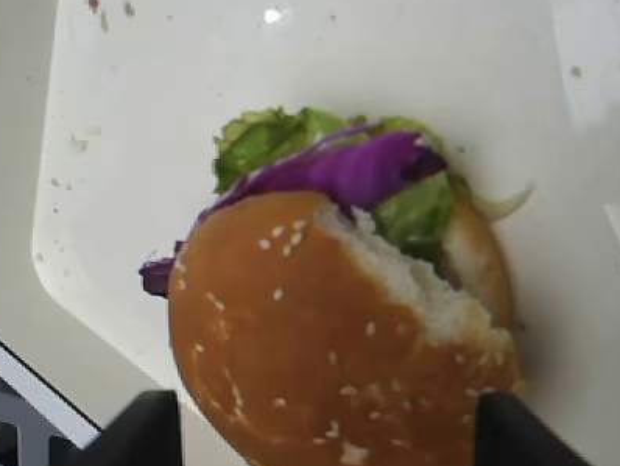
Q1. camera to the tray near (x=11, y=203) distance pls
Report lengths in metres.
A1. Around 0.288 metres.

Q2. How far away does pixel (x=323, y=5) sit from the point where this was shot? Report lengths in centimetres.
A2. It's 19.7 centimetres away.

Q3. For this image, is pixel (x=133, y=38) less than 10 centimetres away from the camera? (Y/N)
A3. N

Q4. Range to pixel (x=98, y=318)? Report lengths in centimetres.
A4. 29.5 centimetres.

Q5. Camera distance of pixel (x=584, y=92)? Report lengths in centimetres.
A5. It's about 16.5 centimetres away.

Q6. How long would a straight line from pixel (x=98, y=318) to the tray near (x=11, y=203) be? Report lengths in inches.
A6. It comes to 2.1 inches.

